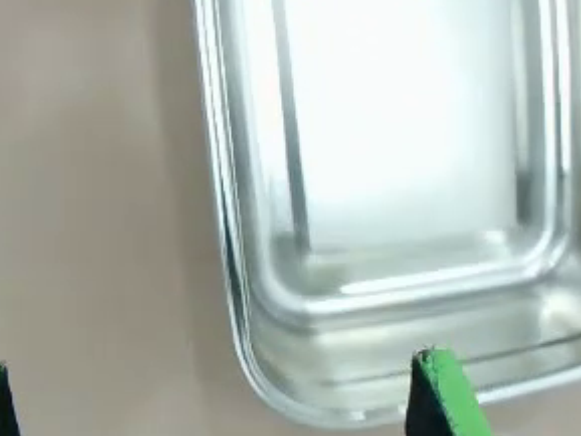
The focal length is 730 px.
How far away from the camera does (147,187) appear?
0.714ft

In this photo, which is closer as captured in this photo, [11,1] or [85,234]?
[11,1]

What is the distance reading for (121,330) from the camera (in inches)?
9.00

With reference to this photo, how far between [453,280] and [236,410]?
8.5cm

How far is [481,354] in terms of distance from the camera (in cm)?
22.7

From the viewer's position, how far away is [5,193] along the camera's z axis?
0.211 m

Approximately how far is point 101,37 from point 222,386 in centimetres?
12.0

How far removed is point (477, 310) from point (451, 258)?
0.020 meters

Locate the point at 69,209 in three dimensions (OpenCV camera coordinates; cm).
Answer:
(-6.7, -0.2, 21.6)

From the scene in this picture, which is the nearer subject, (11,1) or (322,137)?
(11,1)

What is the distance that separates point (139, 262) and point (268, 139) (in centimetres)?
5.5

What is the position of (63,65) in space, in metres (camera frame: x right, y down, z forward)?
(-0.067, -0.045, 0.204)

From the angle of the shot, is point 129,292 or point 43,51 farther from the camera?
point 129,292

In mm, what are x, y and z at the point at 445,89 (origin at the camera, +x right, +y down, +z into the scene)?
(49, -40, 223)

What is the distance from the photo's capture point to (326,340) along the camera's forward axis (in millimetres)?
232

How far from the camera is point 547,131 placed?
0.231 metres

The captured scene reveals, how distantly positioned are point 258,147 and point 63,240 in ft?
0.219

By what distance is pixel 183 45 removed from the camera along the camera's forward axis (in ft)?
0.682

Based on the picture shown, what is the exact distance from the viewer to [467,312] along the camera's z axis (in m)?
0.235

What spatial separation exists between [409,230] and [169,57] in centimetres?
9.3

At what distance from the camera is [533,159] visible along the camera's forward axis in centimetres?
23.4
